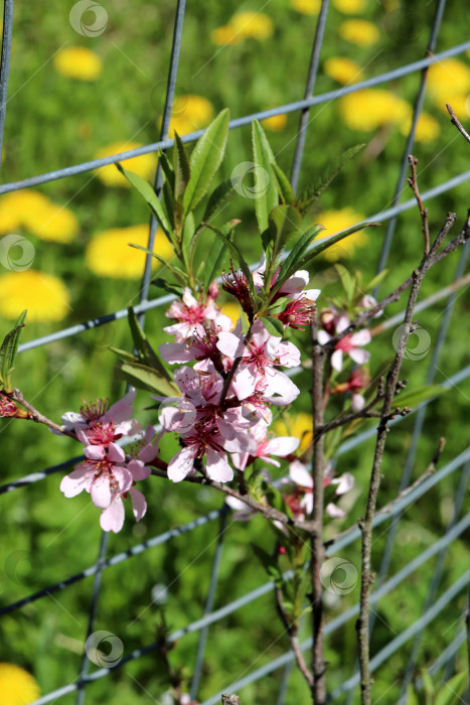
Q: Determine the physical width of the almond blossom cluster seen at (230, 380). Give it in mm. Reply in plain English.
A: From the image, the width of the almond blossom cluster seen at (230, 380) is estimated at 47mm.
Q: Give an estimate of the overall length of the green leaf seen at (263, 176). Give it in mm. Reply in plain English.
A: The object referred to as the green leaf seen at (263, 176) is roughly 36mm long.
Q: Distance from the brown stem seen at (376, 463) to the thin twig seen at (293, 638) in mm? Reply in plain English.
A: The real-world distance between the thin twig seen at (293, 638) and the brown stem seen at (376, 463) is approximately 112mm.
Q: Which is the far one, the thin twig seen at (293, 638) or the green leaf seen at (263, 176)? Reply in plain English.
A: Of the two, the thin twig seen at (293, 638) and the green leaf seen at (263, 176), the farther is the thin twig.
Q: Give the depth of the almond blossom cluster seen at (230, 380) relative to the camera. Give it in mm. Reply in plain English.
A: The distance between the lens and the almond blossom cluster seen at (230, 380) is 401mm.
